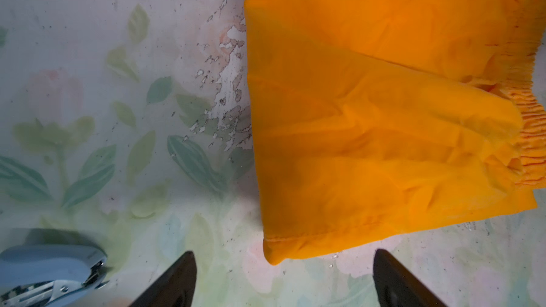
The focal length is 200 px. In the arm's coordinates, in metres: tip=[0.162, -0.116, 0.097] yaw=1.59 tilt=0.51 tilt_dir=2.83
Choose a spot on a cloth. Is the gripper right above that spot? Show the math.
Cloth: pixel (406, 135)
Where the gripper would land: (263, 202)
Error right in the picture: about 0.109 m
Error up in the picture: about 0.055 m
Picture right, in the arm's axes = (cos(yaw), sin(yaw)) = (cos(1.59), sin(1.59)) = (-0.019, 1.000)
Picture up, in the arm's axes = (-sin(yaw), cos(yaw)) = (-1.000, -0.019)
Move = error right * picture right + error up * picture up = 0.109 * (-0.019, 1.000) + 0.055 * (-1.000, -0.019) = (-0.057, 0.108) m
New position = tip + move = (0.162, -0.116) + (-0.057, 0.108) = (0.105, -0.008) m
Length of the move = sqrt((-0.057)^2 + 0.108^2) = 0.122 m
Lined up (within 0.02 m)? 0.122 >= 0.02, so no
